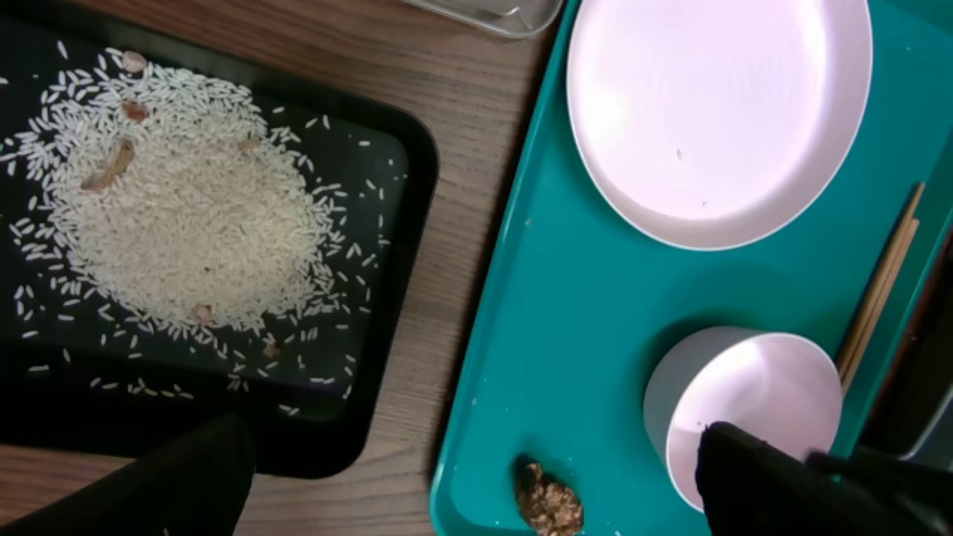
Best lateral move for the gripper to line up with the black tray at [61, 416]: left.
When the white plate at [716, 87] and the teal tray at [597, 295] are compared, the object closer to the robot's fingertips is the teal tray.
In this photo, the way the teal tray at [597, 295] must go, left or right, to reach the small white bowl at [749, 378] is right.
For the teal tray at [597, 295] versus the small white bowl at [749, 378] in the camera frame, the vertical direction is up.
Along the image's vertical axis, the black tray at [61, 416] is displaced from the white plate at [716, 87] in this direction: down.
